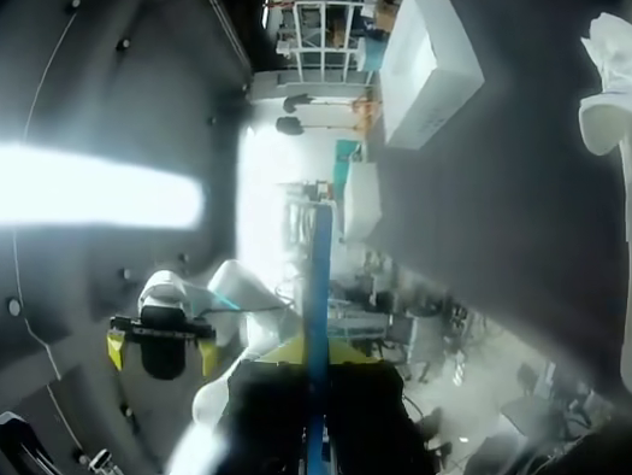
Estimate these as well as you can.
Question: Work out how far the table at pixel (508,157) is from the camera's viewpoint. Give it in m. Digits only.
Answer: 0.29

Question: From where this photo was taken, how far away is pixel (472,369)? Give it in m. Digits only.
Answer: 1.31

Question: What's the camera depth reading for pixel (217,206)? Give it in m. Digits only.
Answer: 4.72

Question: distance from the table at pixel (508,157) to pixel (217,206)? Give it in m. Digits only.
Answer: 4.98

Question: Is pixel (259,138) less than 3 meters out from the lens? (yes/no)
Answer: no

